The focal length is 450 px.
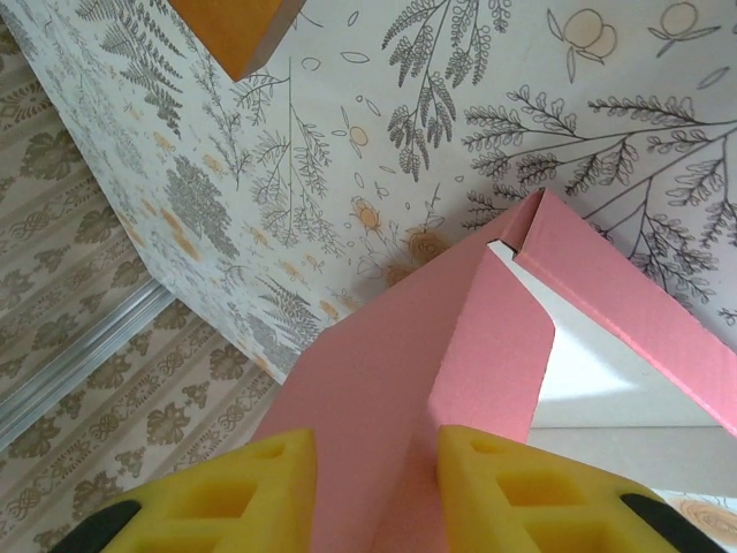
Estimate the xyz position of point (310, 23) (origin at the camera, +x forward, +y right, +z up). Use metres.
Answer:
(0.165, -0.023, 0.093)

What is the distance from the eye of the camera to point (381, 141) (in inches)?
7.29

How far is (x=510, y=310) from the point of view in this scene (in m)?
0.126

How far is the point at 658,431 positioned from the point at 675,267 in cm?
9.2

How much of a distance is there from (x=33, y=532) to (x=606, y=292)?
83.6 cm

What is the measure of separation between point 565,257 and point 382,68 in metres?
0.093

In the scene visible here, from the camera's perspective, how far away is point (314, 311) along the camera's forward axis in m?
0.379

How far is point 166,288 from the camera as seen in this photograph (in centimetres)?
80.4

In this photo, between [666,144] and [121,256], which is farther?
[121,256]

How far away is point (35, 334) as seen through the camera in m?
0.641

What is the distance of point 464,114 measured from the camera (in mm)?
151

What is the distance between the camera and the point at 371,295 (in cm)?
29.2

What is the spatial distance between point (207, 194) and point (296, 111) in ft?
0.541

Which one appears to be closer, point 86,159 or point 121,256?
point 86,159

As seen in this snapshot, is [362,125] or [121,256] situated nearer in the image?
[362,125]

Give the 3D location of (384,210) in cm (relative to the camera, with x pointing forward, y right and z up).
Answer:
(21.8, 0.6, 3.2)

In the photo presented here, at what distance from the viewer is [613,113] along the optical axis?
0.398ft
